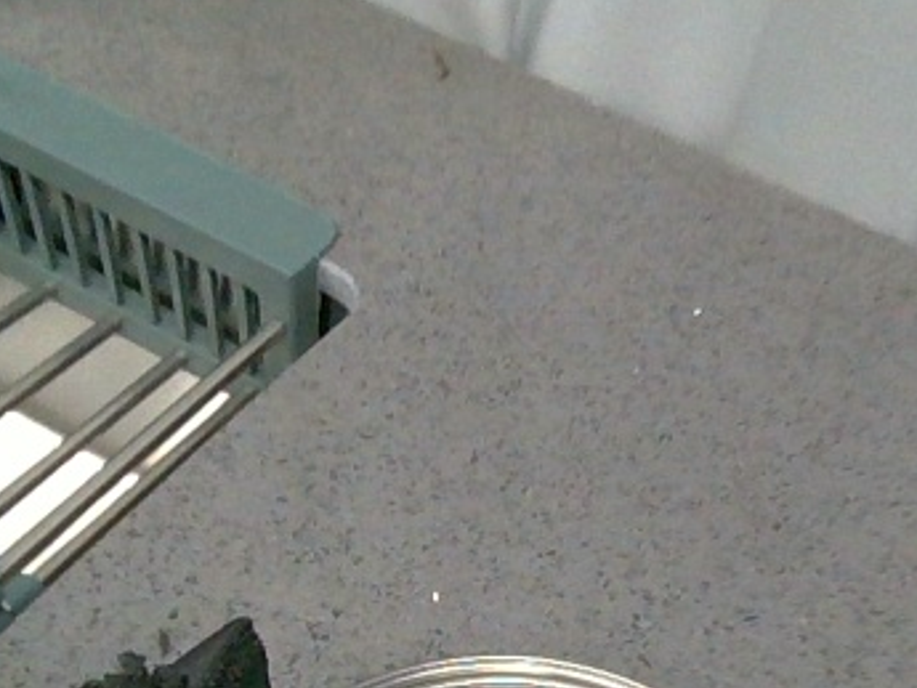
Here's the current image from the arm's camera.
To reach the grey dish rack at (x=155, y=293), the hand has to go left.
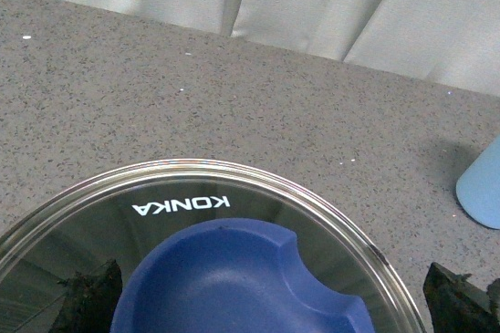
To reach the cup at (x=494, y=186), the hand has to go right.
